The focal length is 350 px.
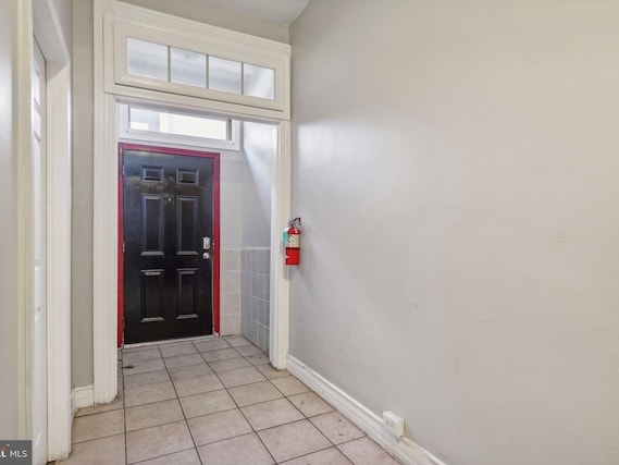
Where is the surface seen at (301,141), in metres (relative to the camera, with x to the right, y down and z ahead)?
(-0.06, -0.70, 2.66)

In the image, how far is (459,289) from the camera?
1.43 meters

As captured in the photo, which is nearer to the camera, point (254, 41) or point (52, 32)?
point (52, 32)

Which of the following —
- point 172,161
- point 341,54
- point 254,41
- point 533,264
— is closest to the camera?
point 533,264

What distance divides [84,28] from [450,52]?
7.16 feet

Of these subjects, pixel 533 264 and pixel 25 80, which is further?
pixel 533 264

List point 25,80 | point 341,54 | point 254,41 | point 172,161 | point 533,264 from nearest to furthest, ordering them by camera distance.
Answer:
point 25,80 → point 533,264 → point 341,54 → point 254,41 → point 172,161

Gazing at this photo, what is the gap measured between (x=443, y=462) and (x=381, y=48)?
200 centimetres

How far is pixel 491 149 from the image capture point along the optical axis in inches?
51.9

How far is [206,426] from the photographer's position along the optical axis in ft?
6.57

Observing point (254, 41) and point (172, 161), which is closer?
point (254, 41)

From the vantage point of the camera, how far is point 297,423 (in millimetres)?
2040

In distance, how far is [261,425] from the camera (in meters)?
2.01

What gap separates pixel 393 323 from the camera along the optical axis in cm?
177

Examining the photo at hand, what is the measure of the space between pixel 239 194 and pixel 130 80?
1.79 metres

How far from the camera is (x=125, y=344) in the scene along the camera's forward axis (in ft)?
11.2

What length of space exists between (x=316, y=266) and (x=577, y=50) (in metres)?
1.77

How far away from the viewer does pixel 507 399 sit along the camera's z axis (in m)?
1.26

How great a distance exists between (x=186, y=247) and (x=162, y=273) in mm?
354

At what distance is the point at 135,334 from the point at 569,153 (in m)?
3.70

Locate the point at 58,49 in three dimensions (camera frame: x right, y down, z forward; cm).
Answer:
(-122, -88, 168)

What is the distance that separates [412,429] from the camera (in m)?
1.65

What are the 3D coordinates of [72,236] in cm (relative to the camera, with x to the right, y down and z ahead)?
(-148, 3, 216)
